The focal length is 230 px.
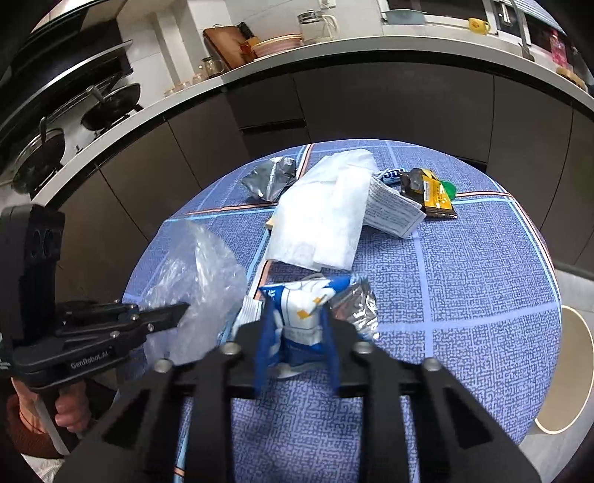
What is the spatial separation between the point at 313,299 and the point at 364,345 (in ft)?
0.14

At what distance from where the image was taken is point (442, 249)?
18.7 centimetres

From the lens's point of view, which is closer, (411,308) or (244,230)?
(411,308)

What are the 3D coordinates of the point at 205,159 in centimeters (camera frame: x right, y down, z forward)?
(-38.4, -36.0, 84.2)

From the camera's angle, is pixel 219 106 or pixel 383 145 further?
pixel 219 106

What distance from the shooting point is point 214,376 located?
0.203 feet

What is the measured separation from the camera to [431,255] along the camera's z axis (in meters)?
0.19

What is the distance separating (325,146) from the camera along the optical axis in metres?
0.41

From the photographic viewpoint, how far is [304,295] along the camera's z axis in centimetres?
11.6

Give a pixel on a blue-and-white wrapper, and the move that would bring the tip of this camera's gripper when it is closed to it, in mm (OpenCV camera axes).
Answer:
(304,308), offset (2, -5, -16)

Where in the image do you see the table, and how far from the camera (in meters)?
(483, 297), 0.140 meters

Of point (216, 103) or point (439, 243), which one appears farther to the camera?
point (216, 103)

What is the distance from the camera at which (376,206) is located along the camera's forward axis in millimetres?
180

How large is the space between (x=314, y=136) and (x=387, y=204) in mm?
744

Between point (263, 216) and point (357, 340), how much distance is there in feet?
0.75

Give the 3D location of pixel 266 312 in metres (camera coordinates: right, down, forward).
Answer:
(-0.015, 0.031, 0.105)

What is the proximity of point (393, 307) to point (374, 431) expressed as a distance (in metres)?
0.14

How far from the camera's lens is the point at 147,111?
1.806 feet

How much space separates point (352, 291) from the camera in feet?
0.40
